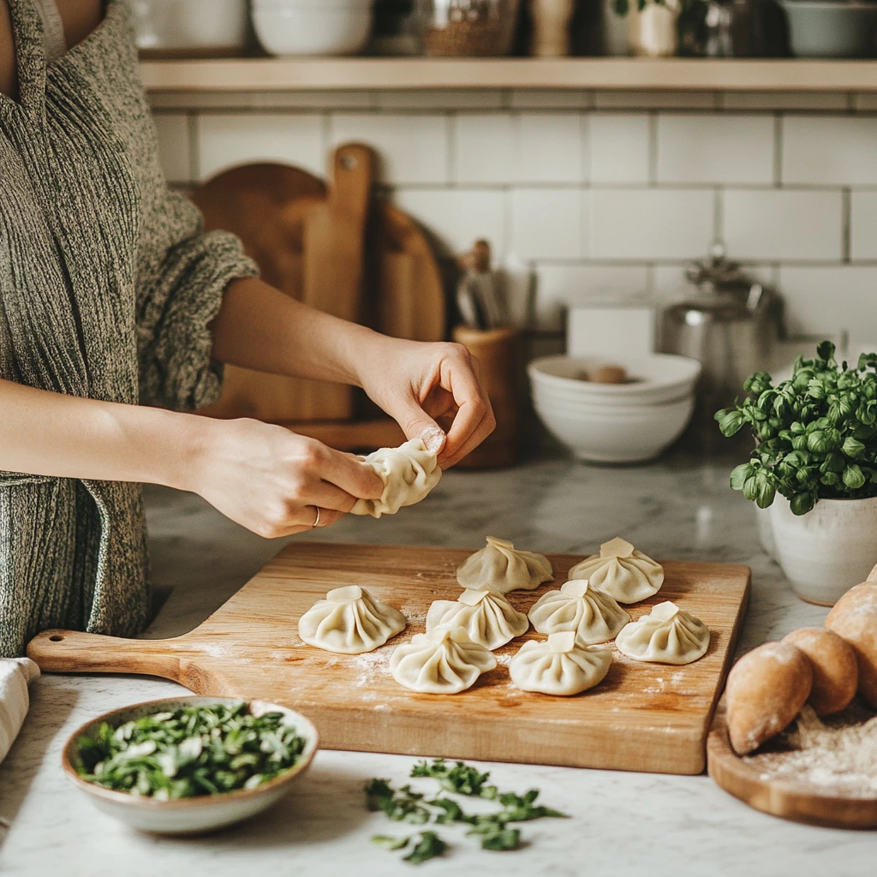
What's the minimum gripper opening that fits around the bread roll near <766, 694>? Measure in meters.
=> 0.048 m
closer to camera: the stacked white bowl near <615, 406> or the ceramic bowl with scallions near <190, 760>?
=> The ceramic bowl with scallions
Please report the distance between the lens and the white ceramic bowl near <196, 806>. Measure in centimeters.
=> 97.6 cm
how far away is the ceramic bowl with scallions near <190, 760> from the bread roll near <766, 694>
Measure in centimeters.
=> 34.6 cm
